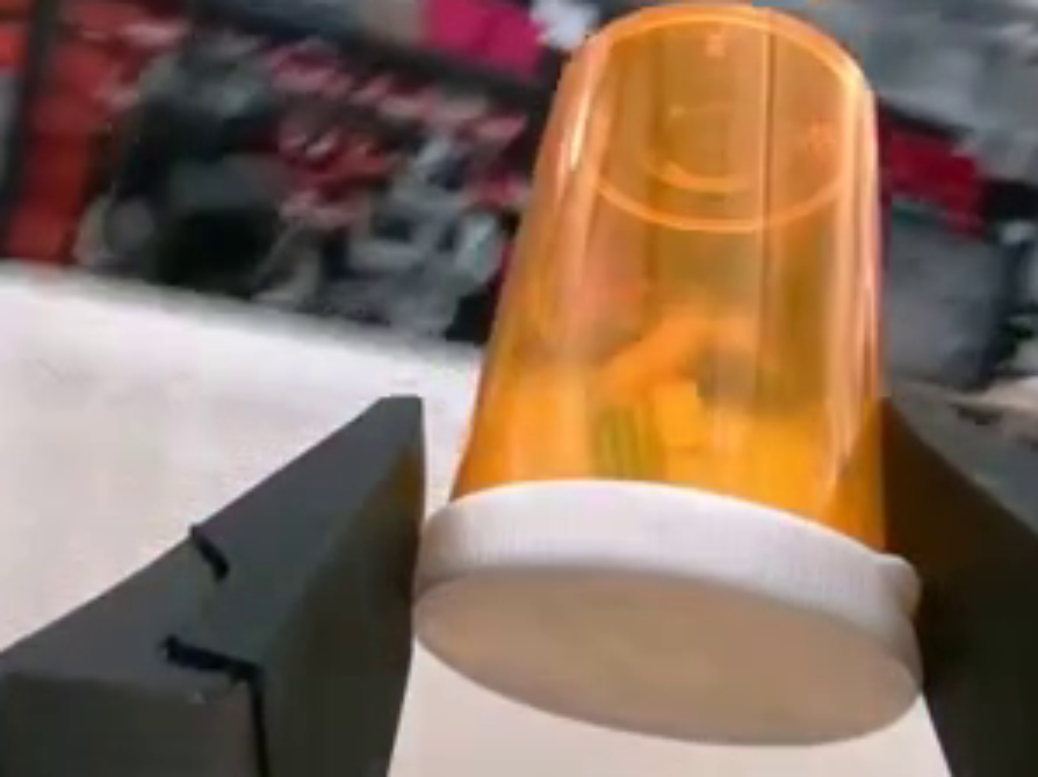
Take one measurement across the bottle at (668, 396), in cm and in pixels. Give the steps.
Real size ≈ 7.1 cm
Edges: (668, 5), (668, 736)
Size in the image = 736 − 5 = 731 px
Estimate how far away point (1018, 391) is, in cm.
275.3
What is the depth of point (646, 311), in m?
0.095
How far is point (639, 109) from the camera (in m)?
0.109
